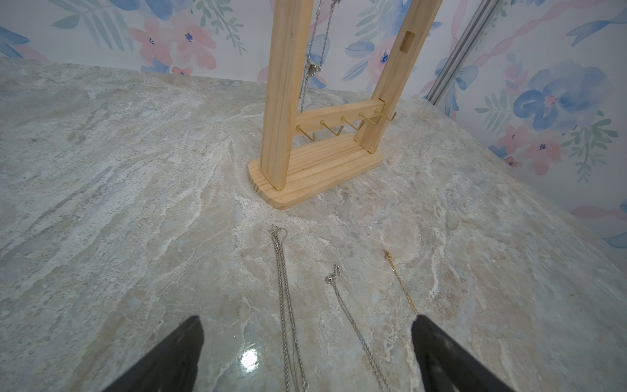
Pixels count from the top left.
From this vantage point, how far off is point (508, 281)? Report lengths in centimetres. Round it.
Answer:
30
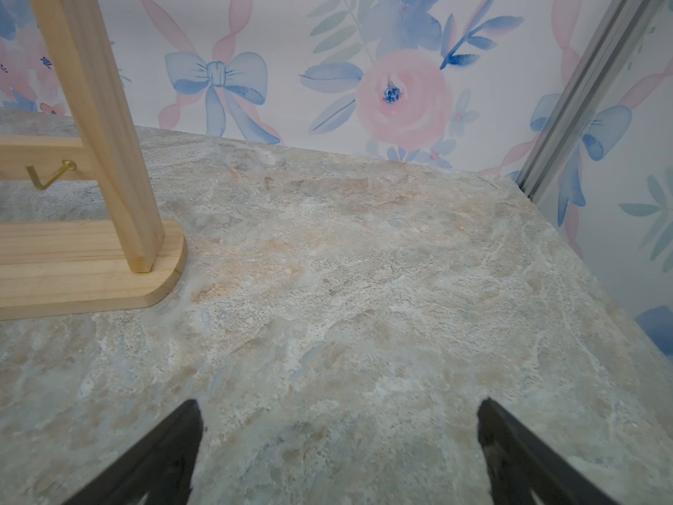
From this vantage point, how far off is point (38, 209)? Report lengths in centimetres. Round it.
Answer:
28
